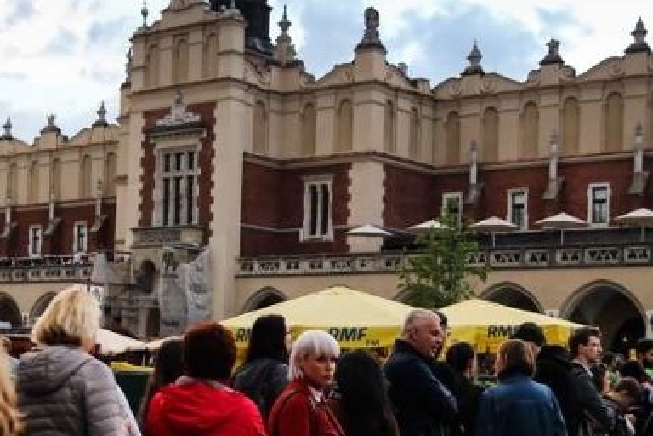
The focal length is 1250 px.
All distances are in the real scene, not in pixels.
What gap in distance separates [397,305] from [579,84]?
29.4 metres

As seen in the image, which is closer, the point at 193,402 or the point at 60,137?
the point at 193,402

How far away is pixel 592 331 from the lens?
31.2 feet

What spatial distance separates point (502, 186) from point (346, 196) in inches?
223

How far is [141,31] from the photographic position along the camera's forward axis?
4843 cm

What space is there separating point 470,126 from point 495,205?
331 cm

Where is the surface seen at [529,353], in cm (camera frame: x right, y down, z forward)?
(126, 84, 783)

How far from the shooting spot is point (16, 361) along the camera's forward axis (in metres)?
5.22

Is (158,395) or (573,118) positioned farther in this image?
(573,118)

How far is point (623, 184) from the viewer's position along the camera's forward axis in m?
43.1

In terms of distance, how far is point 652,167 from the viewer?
42.6 m

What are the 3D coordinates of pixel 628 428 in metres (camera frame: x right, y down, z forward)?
(2.50, 1.74, 10.43)

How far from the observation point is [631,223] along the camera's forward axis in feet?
129

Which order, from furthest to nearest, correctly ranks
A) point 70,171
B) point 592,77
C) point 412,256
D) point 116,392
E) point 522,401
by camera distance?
point 70,171, point 592,77, point 412,256, point 522,401, point 116,392

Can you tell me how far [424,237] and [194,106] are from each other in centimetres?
1245

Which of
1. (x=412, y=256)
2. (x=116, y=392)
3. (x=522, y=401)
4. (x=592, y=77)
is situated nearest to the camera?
(x=116, y=392)

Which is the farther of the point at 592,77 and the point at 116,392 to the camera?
the point at 592,77

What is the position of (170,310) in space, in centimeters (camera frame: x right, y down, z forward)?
(-540, 321, 4312)

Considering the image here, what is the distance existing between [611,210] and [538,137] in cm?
404

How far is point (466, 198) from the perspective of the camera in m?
46.1

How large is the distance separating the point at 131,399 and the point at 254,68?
110 ft

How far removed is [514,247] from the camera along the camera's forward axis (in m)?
37.7

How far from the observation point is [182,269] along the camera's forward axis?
43503mm
